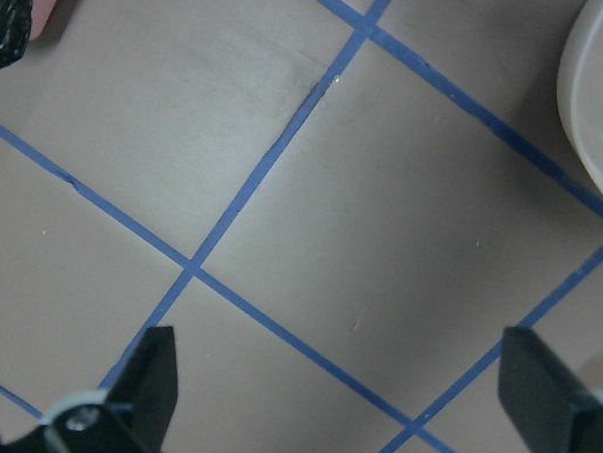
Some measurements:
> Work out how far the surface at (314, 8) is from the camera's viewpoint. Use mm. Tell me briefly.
Close to 366 millimeters.
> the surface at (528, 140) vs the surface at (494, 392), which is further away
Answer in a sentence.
The farther one is the surface at (494, 392).
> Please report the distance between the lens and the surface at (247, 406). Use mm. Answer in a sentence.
The depth is 468 millimeters.
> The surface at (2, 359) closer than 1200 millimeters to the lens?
yes
